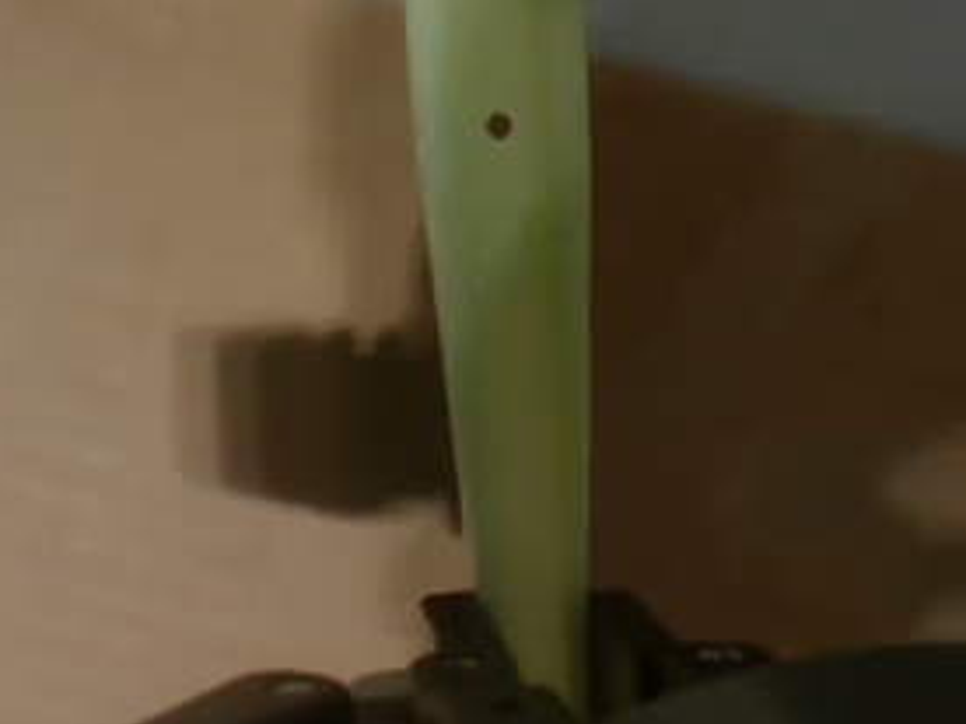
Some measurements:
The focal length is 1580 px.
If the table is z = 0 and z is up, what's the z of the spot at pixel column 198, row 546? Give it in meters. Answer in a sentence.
It's 0.000 metres up.
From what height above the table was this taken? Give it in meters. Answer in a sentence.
It's 0.295 metres up.
